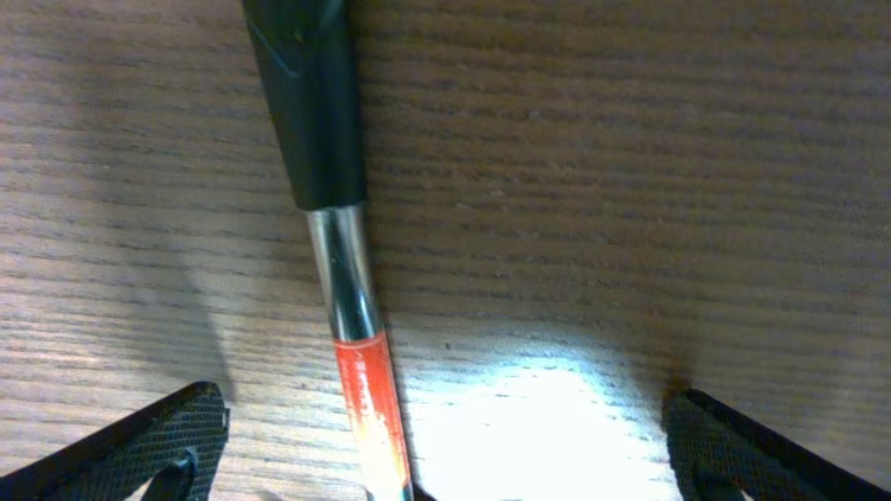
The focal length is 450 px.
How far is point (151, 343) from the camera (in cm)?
9.9
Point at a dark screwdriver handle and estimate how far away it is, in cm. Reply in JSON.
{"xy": [298, 29], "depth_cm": 6.6}
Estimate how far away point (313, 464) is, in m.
0.107
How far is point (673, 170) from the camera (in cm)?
8.0
